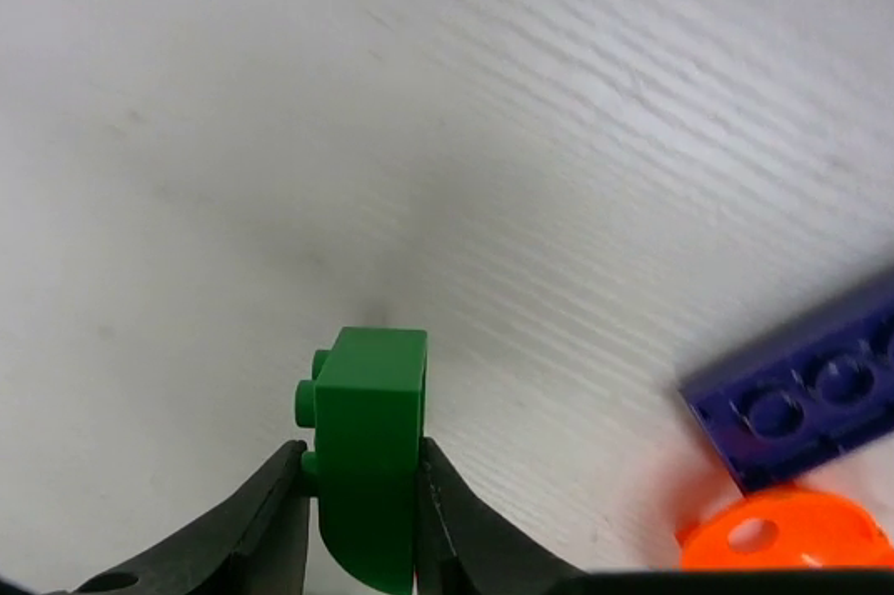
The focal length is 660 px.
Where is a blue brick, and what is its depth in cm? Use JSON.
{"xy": [824, 385], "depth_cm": 15.0}
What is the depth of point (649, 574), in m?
0.03
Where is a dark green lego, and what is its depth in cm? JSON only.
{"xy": [361, 399], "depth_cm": 11.9}
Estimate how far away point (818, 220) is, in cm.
14.8
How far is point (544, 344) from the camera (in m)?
0.17
